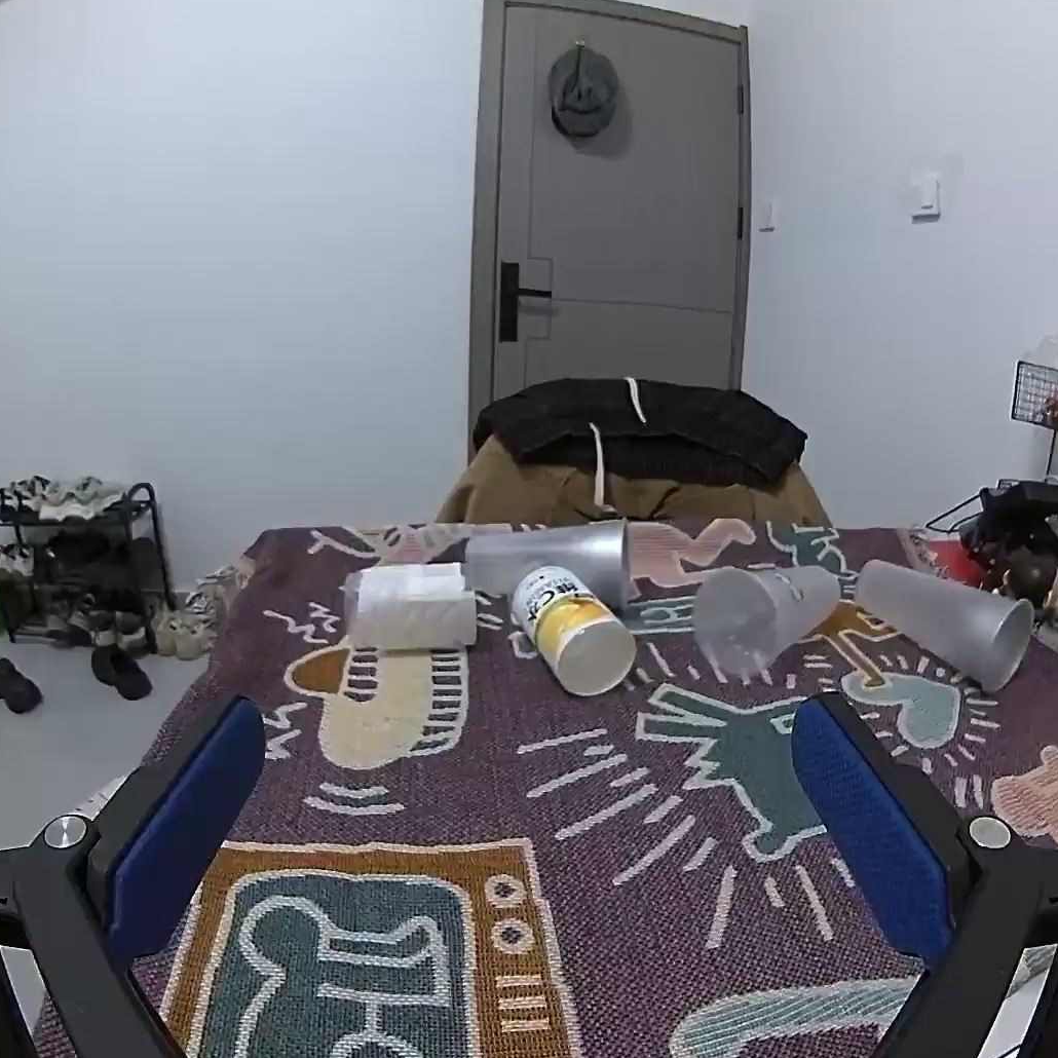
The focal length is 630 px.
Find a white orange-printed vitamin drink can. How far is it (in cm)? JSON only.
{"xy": [590, 651], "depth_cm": 44.5}
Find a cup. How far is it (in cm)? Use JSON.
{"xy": [972, 629], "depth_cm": 43.2}
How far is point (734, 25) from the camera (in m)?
1.588
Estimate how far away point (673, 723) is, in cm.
42.3
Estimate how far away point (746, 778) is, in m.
0.365
